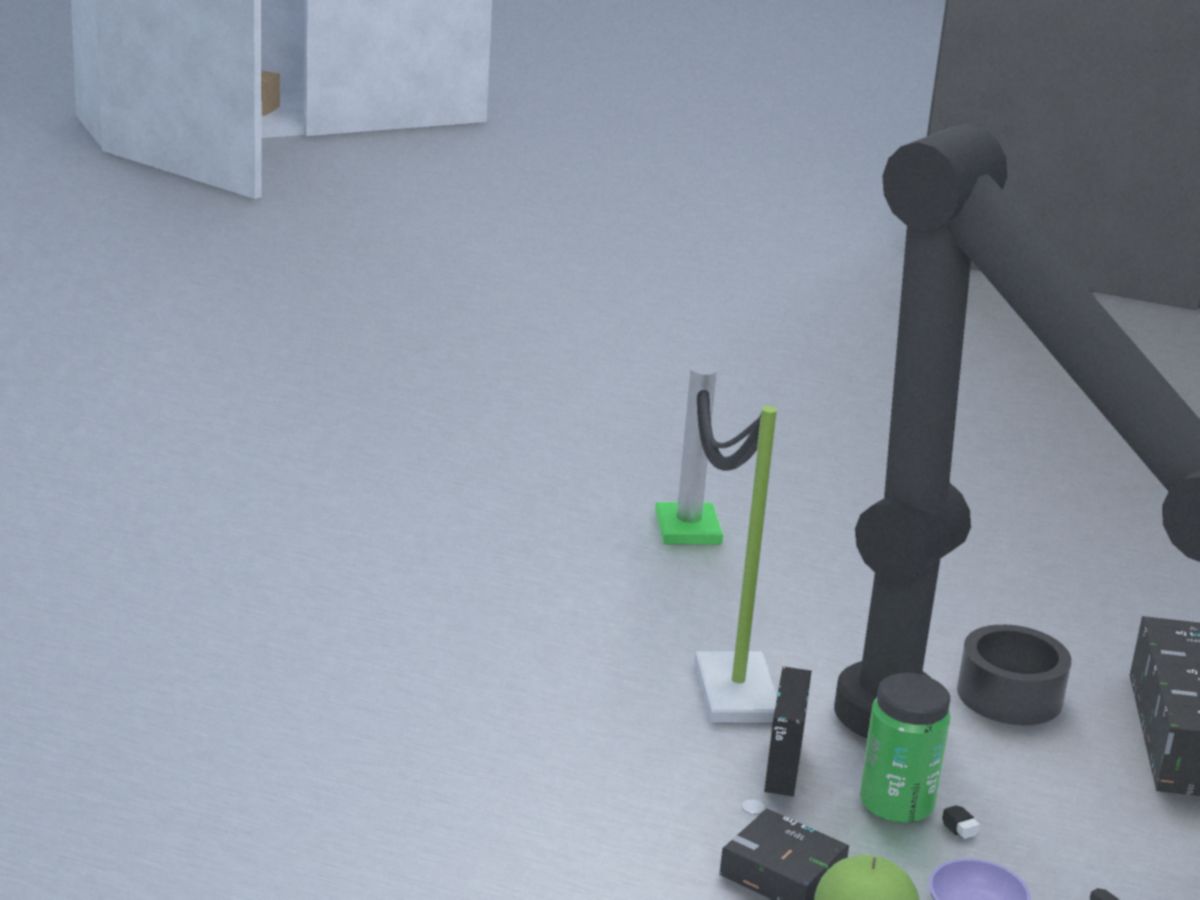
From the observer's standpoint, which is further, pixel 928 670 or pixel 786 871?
pixel 928 670

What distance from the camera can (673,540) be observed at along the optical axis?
85.67 inches

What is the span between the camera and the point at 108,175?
3.078 metres

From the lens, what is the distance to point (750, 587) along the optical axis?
73.78 inches

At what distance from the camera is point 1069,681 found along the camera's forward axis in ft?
6.528

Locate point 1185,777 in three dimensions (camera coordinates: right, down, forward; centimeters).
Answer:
(51.1, 28.6, 182.5)

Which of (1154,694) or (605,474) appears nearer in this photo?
(1154,694)

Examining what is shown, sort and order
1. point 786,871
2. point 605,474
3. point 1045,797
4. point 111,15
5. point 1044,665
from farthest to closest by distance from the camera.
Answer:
1. point 111,15
2. point 605,474
3. point 1044,665
4. point 1045,797
5. point 786,871

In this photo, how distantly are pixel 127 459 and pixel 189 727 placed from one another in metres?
0.526

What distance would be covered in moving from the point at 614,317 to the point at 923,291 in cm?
103.9

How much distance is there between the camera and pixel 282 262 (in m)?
2.815

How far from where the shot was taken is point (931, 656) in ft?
6.607

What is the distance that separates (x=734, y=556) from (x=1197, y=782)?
0.543 meters

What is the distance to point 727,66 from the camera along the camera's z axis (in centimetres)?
383.1

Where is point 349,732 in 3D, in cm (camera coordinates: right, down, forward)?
(-22.0, 24.8, 183.2)

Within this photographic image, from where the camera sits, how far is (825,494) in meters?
2.307

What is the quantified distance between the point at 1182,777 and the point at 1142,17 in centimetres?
127.3
